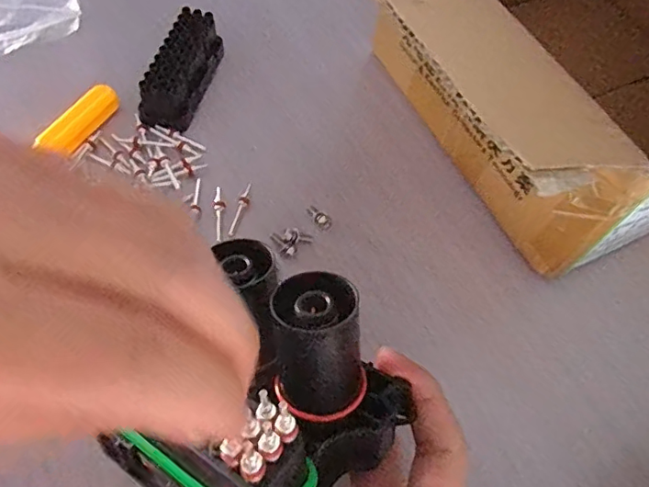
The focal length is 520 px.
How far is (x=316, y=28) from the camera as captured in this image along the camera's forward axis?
342 mm

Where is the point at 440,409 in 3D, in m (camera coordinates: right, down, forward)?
(0.040, 0.058, 0.184)

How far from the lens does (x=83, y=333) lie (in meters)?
0.089

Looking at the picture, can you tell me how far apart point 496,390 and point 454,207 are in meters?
0.097

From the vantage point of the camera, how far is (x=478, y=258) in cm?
26.9

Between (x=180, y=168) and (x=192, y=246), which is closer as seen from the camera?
(x=192, y=246)

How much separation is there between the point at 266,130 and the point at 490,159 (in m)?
0.123

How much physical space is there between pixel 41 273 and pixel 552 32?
15.71 inches

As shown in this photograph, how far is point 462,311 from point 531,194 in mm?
64

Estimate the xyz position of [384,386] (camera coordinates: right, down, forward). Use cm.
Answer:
(2.1, 5.0, 18.6)

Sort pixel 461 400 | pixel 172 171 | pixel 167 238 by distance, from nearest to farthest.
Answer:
pixel 167 238, pixel 461 400, pixel 172 171

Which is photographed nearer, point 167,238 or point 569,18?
point 167,238

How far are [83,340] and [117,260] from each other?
15 millimetres

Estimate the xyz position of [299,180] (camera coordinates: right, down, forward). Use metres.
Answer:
(-0.013, -0.034, 0.282)

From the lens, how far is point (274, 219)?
0.266m

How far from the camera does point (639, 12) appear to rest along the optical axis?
0.359 m

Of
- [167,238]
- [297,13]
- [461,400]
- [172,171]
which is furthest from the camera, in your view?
[297,13]

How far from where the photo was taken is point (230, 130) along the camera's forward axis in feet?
0.964

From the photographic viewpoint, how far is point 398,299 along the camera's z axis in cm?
25.4

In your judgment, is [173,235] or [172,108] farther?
[172,108]

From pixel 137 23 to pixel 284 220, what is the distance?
18.2 centimetres

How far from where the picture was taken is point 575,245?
23.3 cm

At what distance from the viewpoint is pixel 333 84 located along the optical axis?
0.319m
